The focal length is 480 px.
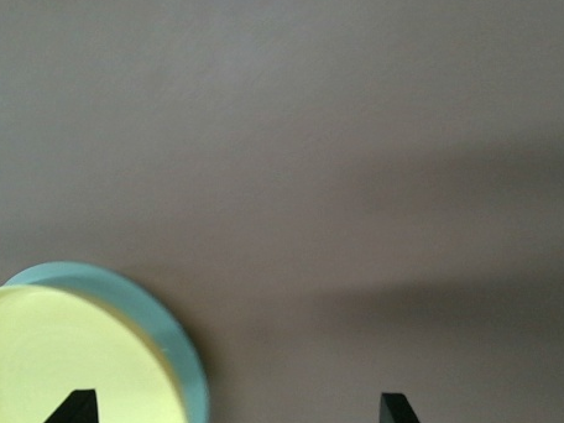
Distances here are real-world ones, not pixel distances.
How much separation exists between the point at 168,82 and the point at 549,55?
0.637 ft

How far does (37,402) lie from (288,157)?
0.251 meters

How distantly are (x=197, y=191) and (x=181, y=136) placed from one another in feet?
0.107

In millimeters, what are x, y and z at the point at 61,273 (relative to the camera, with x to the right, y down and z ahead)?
(-147, 42, 315)

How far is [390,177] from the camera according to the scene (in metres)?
0.255

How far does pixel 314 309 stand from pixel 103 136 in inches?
6.47

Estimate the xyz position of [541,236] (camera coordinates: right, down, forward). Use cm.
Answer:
(13.2, 1.3, 24.4)

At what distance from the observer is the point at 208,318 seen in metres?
0.301

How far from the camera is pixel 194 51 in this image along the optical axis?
26.4 centimetres

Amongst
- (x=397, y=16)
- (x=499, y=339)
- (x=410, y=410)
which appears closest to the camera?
(x=410, y=410)

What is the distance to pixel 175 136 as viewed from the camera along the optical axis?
27.8cm

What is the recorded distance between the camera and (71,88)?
0.287 meters

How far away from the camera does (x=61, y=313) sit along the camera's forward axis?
1.001 feet

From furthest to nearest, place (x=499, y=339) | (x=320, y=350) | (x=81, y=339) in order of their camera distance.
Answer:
(x=81, y=339)
(x=320, y=350)
(x=499, y=339)

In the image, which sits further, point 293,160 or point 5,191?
point 5,191

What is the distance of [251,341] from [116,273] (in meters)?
0.098

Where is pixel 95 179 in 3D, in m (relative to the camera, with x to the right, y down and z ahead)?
(-0.116, -0.020, 0.297)

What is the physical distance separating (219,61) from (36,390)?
25.8cm

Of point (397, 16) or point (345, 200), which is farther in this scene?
point (345, 200)

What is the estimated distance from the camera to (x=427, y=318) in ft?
0.879

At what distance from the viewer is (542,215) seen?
0.793 feet

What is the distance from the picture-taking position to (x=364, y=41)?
0.797 ft

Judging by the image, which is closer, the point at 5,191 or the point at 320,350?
the point at 320,350
